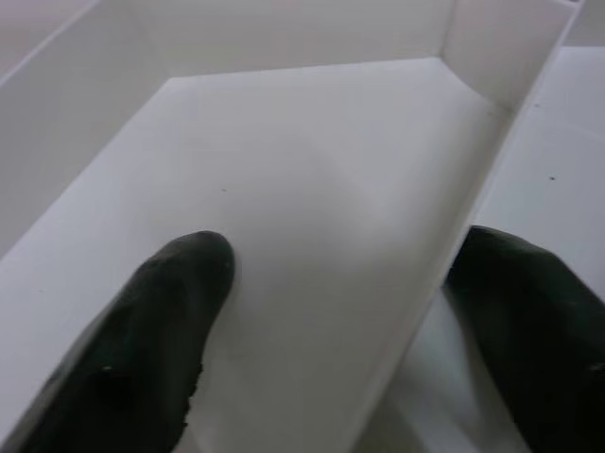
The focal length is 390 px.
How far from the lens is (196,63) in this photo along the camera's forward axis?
0.177 m

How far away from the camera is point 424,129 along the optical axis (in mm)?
132

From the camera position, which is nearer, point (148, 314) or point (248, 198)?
point (148, 314)

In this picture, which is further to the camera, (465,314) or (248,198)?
(248,198)

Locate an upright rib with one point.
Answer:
[455,254]

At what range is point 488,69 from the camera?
131 mm

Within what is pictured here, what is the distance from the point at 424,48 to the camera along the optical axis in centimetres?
14.7

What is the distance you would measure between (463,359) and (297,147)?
87 mm

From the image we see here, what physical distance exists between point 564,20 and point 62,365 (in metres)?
0.140

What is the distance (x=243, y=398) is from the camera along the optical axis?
0.086 metres

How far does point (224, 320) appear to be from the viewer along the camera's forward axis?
3.93 inches

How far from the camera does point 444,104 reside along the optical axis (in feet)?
0.448

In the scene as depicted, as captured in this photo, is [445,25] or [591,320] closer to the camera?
[591,320]

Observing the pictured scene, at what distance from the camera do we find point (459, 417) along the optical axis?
7.8 centimetres

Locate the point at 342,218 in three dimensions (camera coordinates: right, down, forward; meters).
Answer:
(0.011, -0.002, 0.116)

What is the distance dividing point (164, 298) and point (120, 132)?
0.404ft

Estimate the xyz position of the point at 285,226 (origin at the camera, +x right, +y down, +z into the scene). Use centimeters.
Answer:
(-0.6, 0.1, 11.7)

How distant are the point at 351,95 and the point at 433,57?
3.5 cm
